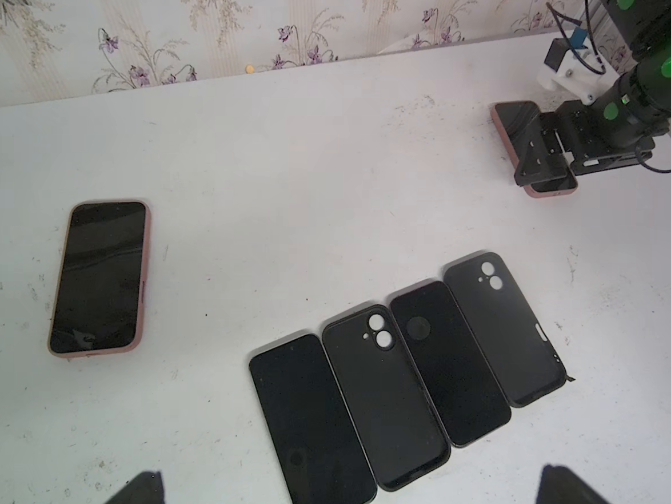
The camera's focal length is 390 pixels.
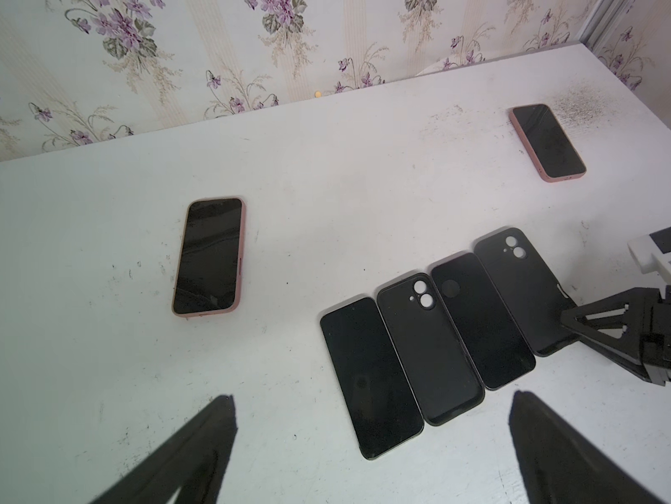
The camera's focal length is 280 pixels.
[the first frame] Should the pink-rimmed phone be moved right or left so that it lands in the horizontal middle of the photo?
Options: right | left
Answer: right
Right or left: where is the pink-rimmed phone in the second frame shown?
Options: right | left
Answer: left
